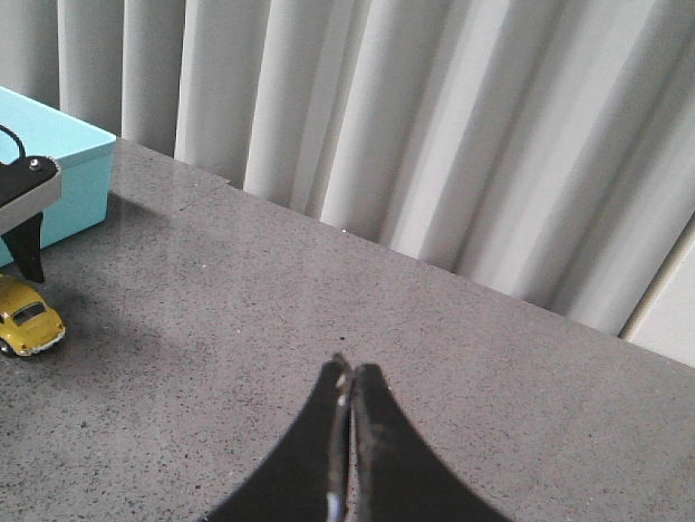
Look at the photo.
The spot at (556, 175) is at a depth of 62.4 centimetres.
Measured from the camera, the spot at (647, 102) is 57.4 centimetres away.
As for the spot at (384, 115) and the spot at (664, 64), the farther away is the spot at (384, 115).
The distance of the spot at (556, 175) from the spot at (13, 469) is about 57.6 centimetres.
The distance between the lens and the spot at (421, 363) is 55.1 centimetres.
